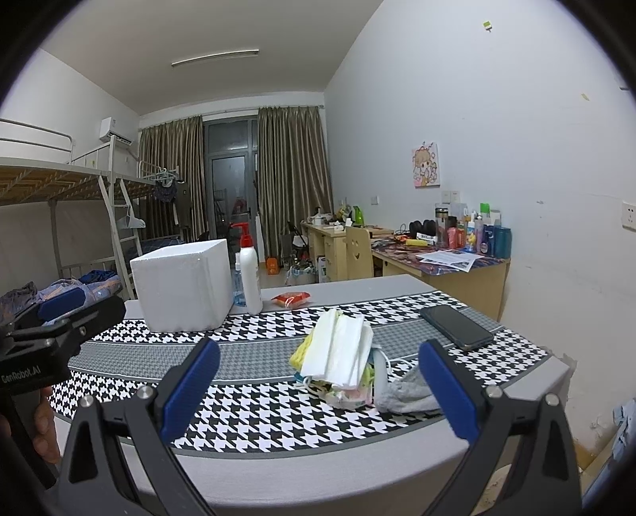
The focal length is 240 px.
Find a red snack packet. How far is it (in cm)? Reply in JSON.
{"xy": [289, 298], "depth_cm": 55.1}
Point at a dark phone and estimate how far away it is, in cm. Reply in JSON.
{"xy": [455, 327], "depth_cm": 38.2}
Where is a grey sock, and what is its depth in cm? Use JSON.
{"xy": [405, 390], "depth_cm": 22.6}
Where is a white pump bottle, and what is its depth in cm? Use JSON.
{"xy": [250, 275], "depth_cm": 49.8}
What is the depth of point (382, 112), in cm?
188.4
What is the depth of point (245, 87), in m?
3.02
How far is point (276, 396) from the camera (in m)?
0.28
